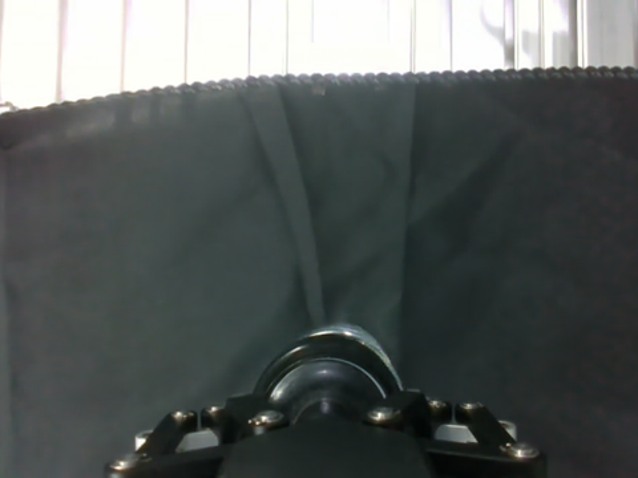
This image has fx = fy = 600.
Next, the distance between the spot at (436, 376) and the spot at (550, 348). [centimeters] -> 7.1 centimeters
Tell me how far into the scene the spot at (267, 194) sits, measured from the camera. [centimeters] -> 36.5 centimeters
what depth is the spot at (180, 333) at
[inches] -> 14.3 inches
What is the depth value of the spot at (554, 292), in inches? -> 14.2 inches
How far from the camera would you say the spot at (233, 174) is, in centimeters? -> 36.6 centimeters
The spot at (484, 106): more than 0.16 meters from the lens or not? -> yep
